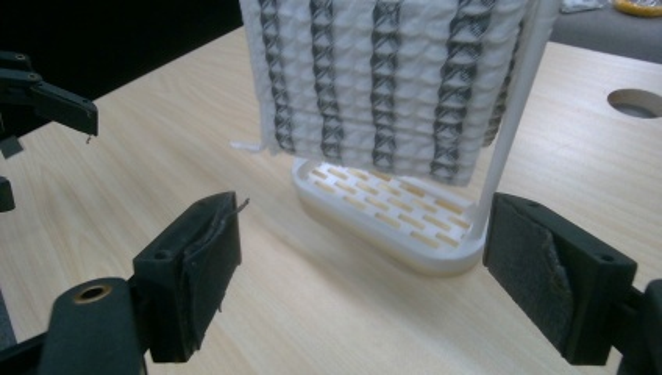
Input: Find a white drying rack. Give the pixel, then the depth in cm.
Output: [391, 227], 25.5 cm
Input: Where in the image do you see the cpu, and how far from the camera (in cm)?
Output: Not in this picture.
